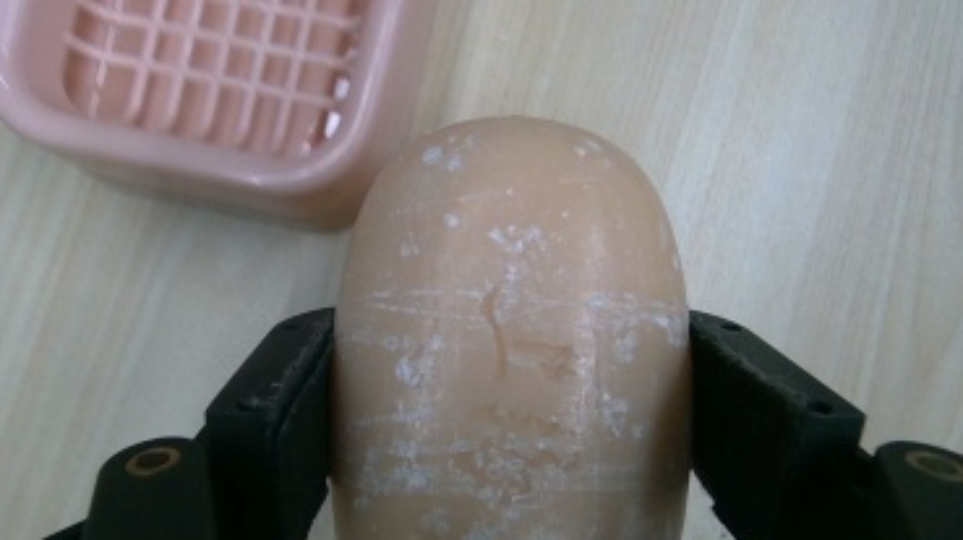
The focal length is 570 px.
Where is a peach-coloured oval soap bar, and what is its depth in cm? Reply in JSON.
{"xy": [510, 447], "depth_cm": 7.2}
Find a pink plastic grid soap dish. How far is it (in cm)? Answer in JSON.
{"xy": [233, 100], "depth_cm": 11.2}
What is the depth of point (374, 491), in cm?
7.6
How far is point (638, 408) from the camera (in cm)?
7.6
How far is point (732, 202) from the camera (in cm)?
14.8
